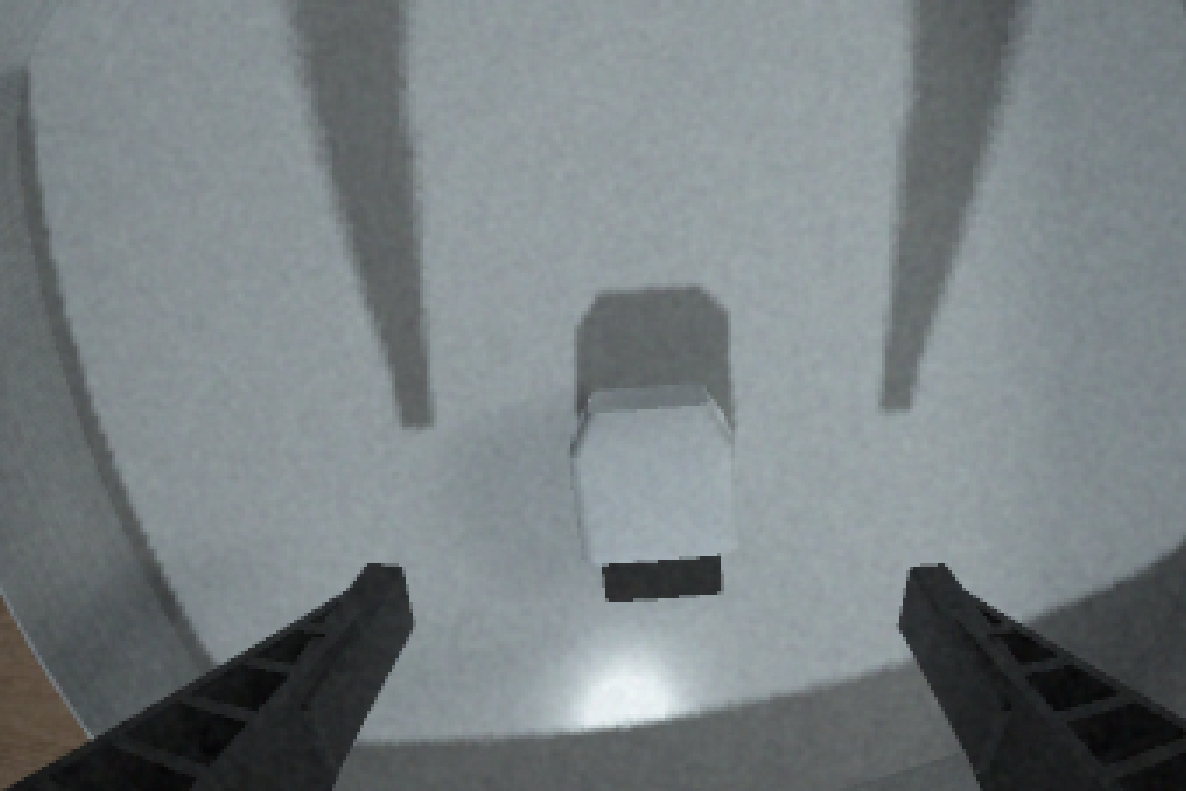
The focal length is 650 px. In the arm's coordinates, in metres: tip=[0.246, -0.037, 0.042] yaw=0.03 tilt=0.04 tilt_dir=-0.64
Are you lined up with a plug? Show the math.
Plug: at (655, 491)
Going straight down, the gripper lands at: (654, 572)
Offset right in the image ≈ 0.000 m
Offset up in the image ≈ 0.015 m
Image right, in the arm's axes = (cos(yaw), sin(yaw)) = (cos(0.03), sin(0.03)) = (1.000, 0.030)
Image up, in the arm's axes = (-sin(yaw), cos(yaw)) = (-0.030, 1.000)
Move = offset right × image right + offset up × image up = 0.000 × (1.000, 0.030) + 0.015 × (-0.030, 1.000) = (0.000, 0.015) m
New position = tip + move = (0.246, -0.037) + (0.000, 0.015) = (0.246, -0.022) m
Distance to move = √(0.000² + 0.015²) = 0.015 m
Lined up (within 0.02 m)? 0.015 < 0.02, so yes
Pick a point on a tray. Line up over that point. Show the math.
Tray: at (641, 155)
Going straight down, the gripper lands at: (654, 572)
Offset right in the image ≈ -0.002 m
Offset up in the image ≈ 0.063 m
Image right, in the arm's axes = (cos(yaw), sin(yaw)) = (cos(0.03), sin(0.03)) = (1.000, 0.030)
Image up, in the arm's axes = (-sin(yaw), cos(yaw)) = (-0.030, 1.000)
Move = offset right × image right + offset up × image up = -0.002 × (1.000, 0.030) + 0.063 × (-0.030, 1.000) = (-0.004, 0.063) m
New position = tip + move = (0.246, -0.037) + (-0.004, 0.063) = (0.242, 0.026) m
Distance to move = √((-0.004)² + 0.063²) = 0.063 m
Lined up before the move (within 0.02 m)? 0.063 ≥ 0.02, so no
